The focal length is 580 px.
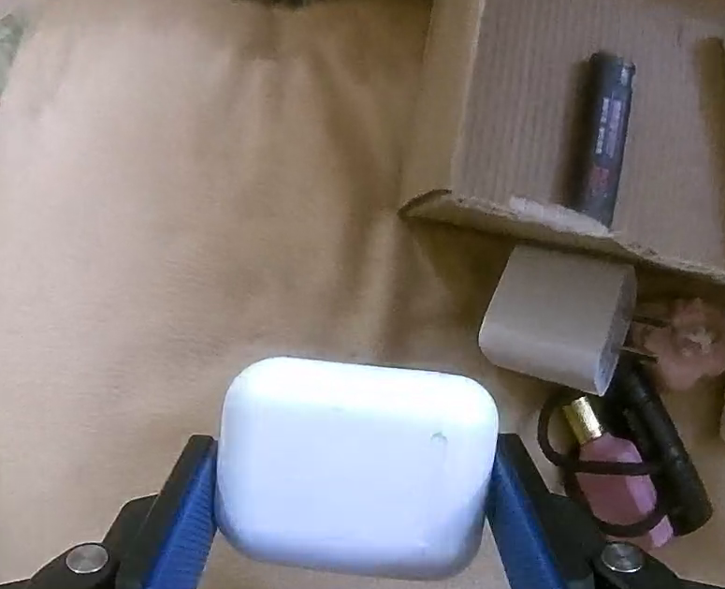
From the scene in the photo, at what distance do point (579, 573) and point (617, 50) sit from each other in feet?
0.699

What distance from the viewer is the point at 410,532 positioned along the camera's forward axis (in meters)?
0.099

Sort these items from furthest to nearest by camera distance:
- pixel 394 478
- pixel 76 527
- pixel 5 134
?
pixel 5 134 > pixel 76 527 > pixel 394 478

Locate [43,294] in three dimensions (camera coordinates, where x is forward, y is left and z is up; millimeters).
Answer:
(187, 116, 0)

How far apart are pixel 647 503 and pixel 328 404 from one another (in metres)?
0.131

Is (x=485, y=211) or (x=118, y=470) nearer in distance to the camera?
(x=485, y=211)

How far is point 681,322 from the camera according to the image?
189 millimetres

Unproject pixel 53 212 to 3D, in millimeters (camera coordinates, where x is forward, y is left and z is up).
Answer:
(196, 118, 31)

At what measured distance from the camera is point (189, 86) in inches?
8.31

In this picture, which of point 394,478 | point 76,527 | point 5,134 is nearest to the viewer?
point 394,478

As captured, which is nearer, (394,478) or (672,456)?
(394,478)

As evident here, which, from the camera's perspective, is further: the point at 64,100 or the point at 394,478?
the point at 64,100

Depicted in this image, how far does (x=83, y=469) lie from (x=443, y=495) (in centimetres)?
13.4

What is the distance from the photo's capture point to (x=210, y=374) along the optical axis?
0.607 feet

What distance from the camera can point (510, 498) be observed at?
9.6 cm

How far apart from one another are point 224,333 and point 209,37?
0.409 ft

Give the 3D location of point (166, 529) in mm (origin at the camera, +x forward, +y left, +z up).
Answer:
(83, 31, -38)

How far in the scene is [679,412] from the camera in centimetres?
19.6

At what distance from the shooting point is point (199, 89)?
0.211 meters

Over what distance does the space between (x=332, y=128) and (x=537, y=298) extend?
0.319ft

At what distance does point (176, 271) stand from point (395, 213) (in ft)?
0.260

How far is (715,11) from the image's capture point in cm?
20.9

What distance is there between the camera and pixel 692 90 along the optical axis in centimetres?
21.2
